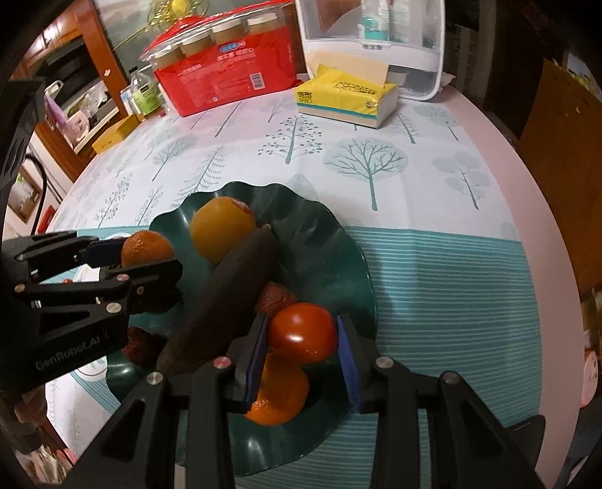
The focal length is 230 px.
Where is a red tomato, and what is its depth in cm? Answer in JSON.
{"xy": [301, 331], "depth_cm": 10.5}
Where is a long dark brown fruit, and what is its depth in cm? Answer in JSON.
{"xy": [222, 316], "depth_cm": 12.5}
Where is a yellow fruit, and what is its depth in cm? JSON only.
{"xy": [224, 219], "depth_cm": 15.6}
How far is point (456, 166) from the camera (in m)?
0.219
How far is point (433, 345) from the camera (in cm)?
13.8
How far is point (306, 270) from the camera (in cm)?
17.1
